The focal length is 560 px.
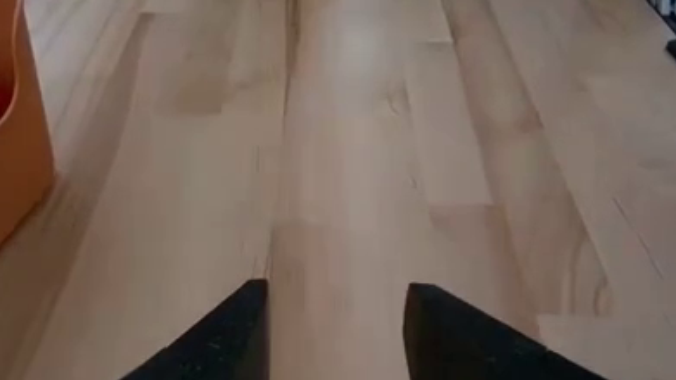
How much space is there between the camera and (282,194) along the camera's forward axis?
0.347m

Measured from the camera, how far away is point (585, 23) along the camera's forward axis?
0.528m

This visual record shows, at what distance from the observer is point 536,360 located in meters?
0.074

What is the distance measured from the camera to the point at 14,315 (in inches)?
10.65

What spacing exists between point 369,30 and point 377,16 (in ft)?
0.089

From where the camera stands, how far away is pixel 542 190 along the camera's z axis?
1.193 feet

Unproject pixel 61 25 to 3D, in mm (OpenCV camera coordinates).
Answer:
(-245, -146, 480)

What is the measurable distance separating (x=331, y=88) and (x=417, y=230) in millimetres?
149

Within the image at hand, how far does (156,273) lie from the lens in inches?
11.67

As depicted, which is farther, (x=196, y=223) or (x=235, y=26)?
(x=235, y=26)

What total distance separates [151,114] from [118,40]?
0.376 ft

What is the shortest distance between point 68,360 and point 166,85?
232mm

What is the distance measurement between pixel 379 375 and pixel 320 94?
230mm

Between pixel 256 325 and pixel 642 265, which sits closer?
pixel 256 325

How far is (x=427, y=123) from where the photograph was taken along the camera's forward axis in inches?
16.03

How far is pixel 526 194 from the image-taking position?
36.1 cm

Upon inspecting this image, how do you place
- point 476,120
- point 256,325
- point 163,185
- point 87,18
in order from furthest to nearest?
point 87,18
point 476,120
point 163,185
point 256,325

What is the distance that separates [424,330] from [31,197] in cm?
29.4

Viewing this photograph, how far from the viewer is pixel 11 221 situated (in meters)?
0.298

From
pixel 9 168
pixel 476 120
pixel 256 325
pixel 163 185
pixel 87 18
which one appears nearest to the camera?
pixel 256 325

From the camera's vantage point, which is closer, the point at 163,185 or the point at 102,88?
the point at 163,185

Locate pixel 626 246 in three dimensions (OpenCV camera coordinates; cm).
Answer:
(16.6, 3.3, 33.6)

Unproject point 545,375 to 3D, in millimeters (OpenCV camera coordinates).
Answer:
(25, 23, 69)
